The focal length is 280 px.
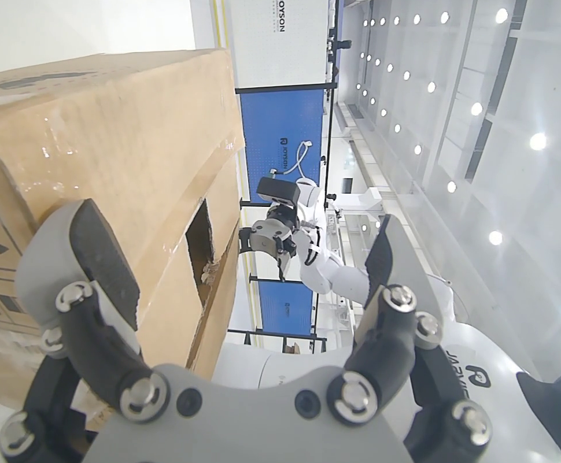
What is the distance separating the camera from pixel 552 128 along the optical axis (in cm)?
369.9

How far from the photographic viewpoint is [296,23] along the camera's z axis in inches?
93.40

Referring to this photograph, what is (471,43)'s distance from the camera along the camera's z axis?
4.57 m

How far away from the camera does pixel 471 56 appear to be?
4613 mm

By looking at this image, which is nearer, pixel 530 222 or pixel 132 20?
pixel 132 20

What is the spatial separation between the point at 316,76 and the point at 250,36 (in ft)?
2.44

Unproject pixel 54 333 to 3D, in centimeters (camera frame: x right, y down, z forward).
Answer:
(-6.4, 3.0, 7.3)

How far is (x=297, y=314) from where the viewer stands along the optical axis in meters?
4.33

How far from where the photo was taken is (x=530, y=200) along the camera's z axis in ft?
13.44

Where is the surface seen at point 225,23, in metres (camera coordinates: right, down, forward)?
(-0.508, -1.956, 2.380)

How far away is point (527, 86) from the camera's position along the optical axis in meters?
3.90

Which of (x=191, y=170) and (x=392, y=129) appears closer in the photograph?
(x=191, y=170)

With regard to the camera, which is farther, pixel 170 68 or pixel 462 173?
pixel 462 173

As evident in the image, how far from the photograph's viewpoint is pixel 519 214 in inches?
168.03

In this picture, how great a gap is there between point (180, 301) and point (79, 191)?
0.14 meters

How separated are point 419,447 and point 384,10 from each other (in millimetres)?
7901

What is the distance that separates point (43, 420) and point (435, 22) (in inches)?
282.78

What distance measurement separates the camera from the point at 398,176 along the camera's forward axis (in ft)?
21.43

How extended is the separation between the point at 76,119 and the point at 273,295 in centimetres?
426.6

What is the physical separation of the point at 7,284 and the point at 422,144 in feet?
22.20

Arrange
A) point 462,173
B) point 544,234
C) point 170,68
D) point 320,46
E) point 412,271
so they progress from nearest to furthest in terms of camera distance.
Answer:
1. point 412,271
2. point 170,68
3. point 320,46
4. point 544,234
5. point 462,173

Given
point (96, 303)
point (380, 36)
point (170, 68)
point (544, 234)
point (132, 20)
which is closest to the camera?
point (96, 303)

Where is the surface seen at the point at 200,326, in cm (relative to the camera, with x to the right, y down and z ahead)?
(-7.8, 9.4, 27.3)
